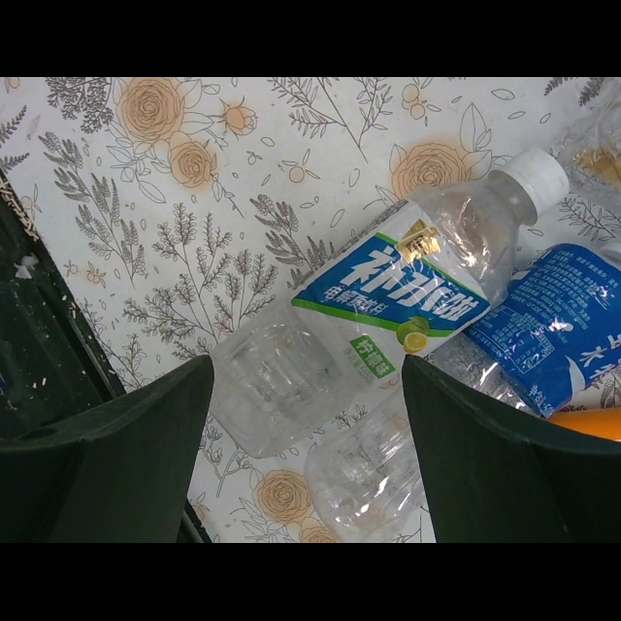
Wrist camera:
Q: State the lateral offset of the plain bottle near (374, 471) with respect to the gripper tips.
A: Roughly 0.042 metres to the right for the plain bottle near (374, 471).
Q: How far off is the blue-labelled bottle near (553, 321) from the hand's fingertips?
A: 0.108 metres, roughly.
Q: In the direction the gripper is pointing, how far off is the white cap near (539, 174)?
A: About 0.073 metres.
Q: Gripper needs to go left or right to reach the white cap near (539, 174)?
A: Should be right.
